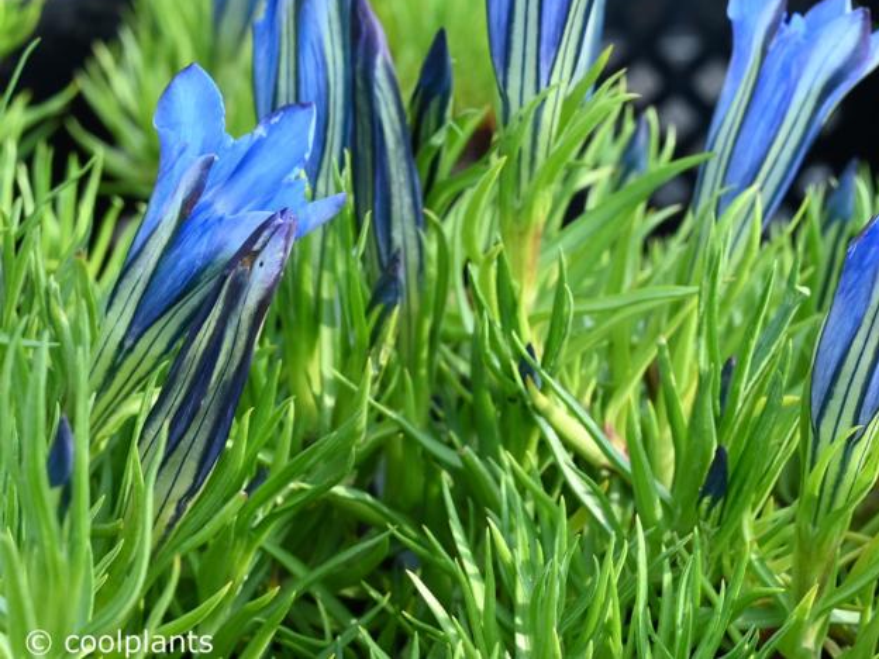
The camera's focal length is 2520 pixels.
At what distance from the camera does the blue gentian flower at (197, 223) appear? Estimated at 0.337 m.
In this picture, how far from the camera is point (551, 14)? Looks like 0.381 m.
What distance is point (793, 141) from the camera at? About 0.400 m.
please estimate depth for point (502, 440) Somewhere near 0.394 m.
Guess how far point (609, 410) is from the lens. Depth: 0.403 m.
